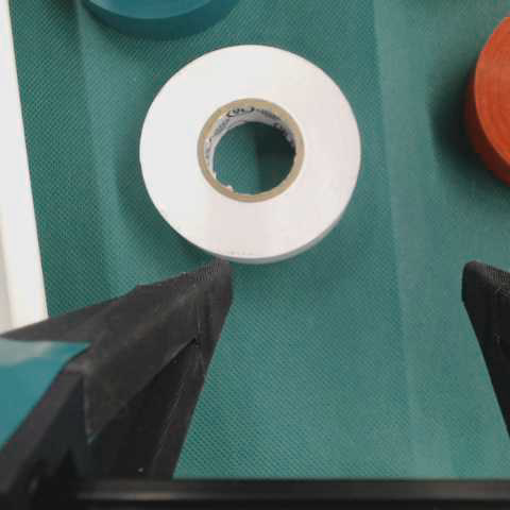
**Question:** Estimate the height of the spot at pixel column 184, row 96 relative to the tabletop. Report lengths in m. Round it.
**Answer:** 0.02m

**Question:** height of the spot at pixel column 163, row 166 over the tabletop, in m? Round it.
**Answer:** 0.02m

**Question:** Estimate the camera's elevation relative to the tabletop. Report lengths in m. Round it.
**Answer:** 0.25m

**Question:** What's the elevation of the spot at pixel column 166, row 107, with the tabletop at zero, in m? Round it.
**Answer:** 0.02m

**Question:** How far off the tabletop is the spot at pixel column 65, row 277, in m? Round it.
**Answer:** 0.00m

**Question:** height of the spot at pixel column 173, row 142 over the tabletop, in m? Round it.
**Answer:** 0.02m

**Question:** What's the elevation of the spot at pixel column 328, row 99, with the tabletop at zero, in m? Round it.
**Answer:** 0.02m

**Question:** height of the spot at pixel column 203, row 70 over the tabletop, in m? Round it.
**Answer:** 0.02m

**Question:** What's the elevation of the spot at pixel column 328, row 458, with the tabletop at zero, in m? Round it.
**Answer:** 0.00m

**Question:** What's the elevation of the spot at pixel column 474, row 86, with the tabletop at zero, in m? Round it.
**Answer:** 0.02m

